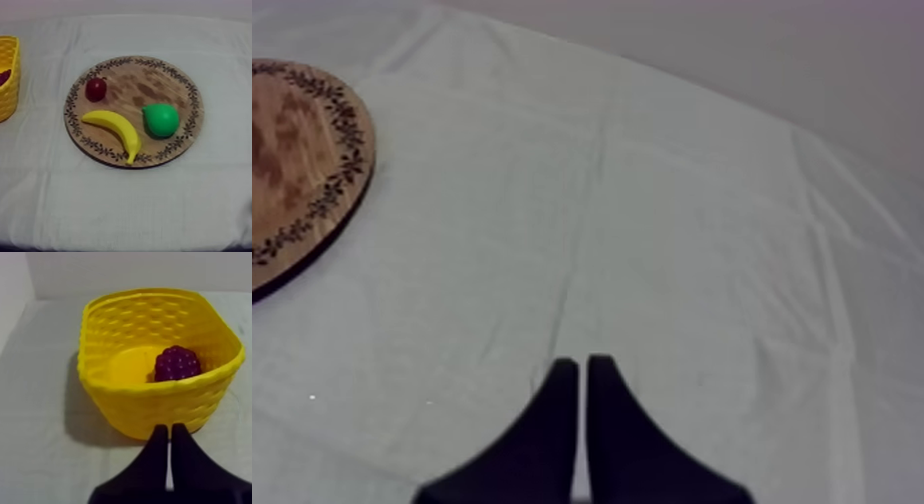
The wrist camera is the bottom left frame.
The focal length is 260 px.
The estimated distance from the yellow basket at [159, 403] to the spot at [159, 330] is 23.4 centimetres.
The yellow basket at [159, 403] is at a depth of 25.4 centimetres.
Measured from the camera, the closer of the spot at [94, 460] and the spot at [52, 415] is the spot at [94, 460].
Measured from the camera, the spot at [111, 343] is 45.0 centimetres away.
Out of the spot at [159, 330] and the spot at [72, 408], the one further from the camera is the spot at [159, 330].
Relative to the camera, the spot at [37, 317] sits at a depth of 63.6 centimetres.
